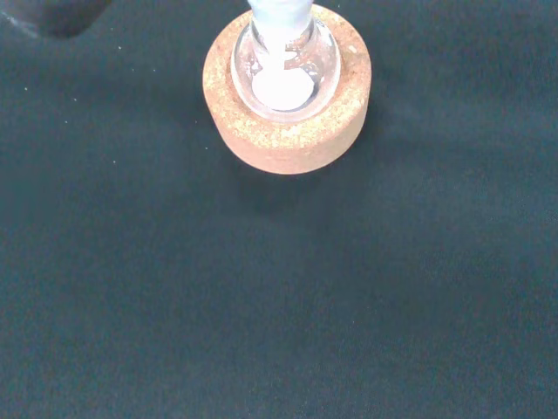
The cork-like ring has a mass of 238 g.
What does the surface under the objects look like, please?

Plain, dark and mostly empty

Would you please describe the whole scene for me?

A clear glass vessel with something white in it sits in a round, tan, cork-like ring near the top of the view. The ring rests on a plain dark surface that is mostly empty. A dark, blurry shape is partly visible in the top left corner.

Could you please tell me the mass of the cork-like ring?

The cork-like ring has a mass of 238 g.

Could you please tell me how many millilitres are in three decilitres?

There are 300 millilitres in three decilitres.

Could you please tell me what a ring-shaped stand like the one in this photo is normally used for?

Holding round-bottomed glassware upright

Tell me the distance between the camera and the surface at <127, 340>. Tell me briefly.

Roughly 9.6 in from the viewpoint.

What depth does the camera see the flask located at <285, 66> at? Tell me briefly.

Roughly 9.2 in.

